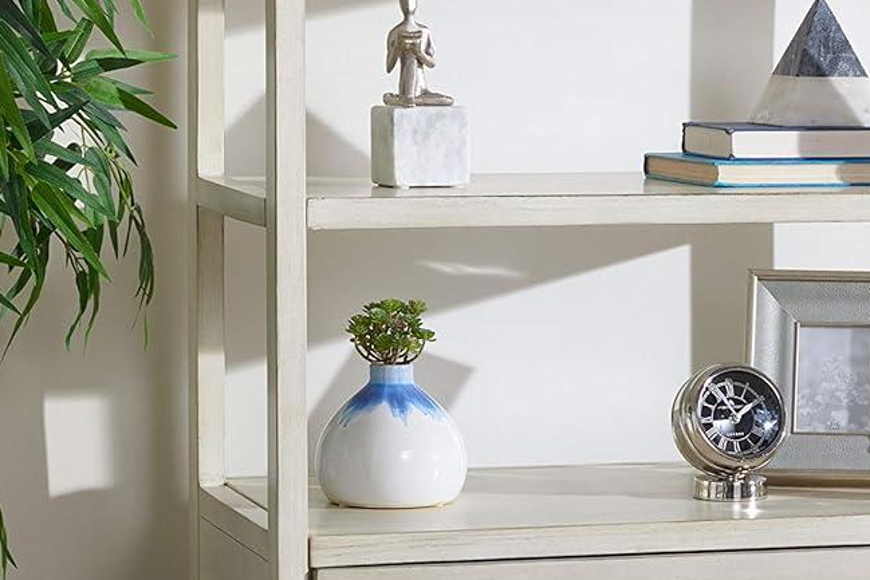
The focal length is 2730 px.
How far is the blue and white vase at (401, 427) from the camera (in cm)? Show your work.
Endpoints: (317, 455), (467, 455)
True span ≈ 14.8 cm
Span in pixels = 467 - 317 = 150 px
Distance from the camera = focal length * true span / span in pixels = 2730 * 14.8 / 150 = 269.4 cm
